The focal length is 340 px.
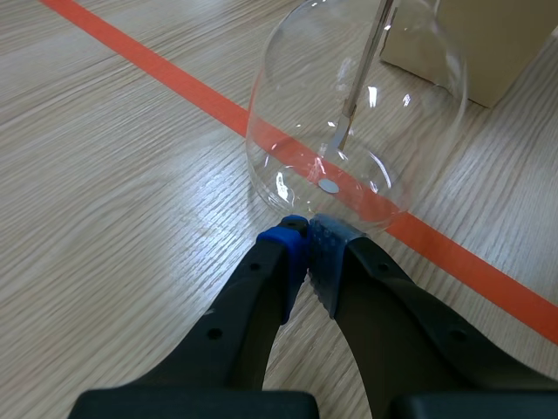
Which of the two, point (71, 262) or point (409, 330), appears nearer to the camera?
point (409, 330)

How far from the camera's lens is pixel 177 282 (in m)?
0.157

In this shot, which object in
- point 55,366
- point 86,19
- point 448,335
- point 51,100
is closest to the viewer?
point 448,335

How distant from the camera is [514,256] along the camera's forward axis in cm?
18.3

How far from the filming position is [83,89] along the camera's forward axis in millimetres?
223

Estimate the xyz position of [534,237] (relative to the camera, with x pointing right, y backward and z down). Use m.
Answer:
(0.142, -0.191, 0.012)

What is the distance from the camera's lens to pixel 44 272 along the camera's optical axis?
15.3cm

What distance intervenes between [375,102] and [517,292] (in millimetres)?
150

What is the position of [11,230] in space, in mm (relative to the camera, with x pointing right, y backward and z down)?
(-129, -163, 7)

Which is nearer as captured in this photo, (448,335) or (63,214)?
(448,335)

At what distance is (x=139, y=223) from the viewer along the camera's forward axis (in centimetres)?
17.2

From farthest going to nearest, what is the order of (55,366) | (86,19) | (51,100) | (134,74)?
(86,19) → (134,74) → (51,100) → (55,366)

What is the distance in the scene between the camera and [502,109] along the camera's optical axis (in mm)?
257

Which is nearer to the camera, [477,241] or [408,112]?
[477,241]

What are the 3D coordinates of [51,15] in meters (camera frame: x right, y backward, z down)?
(-0.181, -0.268, -0.159)

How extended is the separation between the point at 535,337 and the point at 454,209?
0.074m

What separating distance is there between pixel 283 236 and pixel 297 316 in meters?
0.059

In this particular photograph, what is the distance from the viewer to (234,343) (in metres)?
0.064

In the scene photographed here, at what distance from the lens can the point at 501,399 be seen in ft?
0.147

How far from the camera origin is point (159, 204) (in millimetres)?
179

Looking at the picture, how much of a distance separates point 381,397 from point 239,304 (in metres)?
0.044

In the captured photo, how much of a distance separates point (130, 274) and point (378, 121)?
0.589ft

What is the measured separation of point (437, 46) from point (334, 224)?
0.209m
